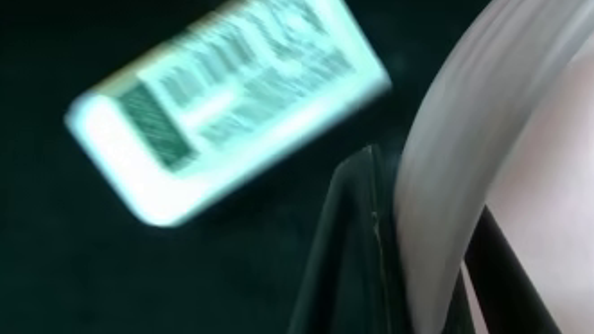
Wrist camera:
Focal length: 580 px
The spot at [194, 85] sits 15.9 centimeters from the camera.
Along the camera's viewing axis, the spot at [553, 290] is 13.8 centimeters out.
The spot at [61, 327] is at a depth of 19.9 centimeters.
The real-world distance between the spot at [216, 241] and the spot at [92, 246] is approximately 4.0 centimeters.
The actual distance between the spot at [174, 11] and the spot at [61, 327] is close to 11.1 centimeters.
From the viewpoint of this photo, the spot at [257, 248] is 20.3 centimeters away.
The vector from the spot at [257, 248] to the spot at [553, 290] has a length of 10.1 centimeters.
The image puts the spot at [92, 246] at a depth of 19.8 centimeters.
